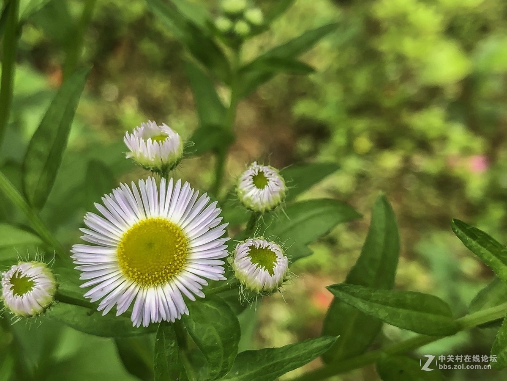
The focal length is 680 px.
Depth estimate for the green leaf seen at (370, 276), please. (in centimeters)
~9.7 centimeters
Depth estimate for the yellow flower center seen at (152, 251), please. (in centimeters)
~8.5 centimeters
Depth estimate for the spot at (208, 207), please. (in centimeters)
~8.4 centimeters
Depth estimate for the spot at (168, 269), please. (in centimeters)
~8.4 centimeters
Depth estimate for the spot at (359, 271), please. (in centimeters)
~9.7 centimeters
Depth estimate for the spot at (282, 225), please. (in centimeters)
~9.6 centimeters
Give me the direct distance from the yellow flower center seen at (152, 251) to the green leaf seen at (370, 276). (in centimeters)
~3.2 centimeters
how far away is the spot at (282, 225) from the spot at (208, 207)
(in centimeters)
~1.6 centimeters
